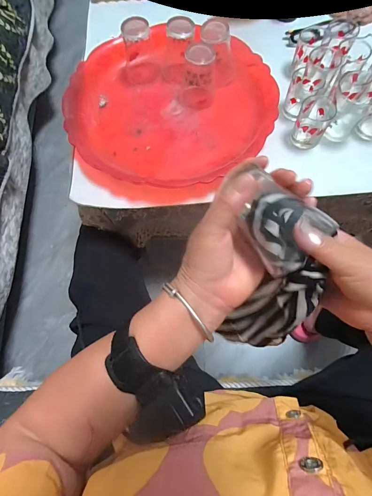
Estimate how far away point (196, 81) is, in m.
0.46
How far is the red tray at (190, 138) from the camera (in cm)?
50.1
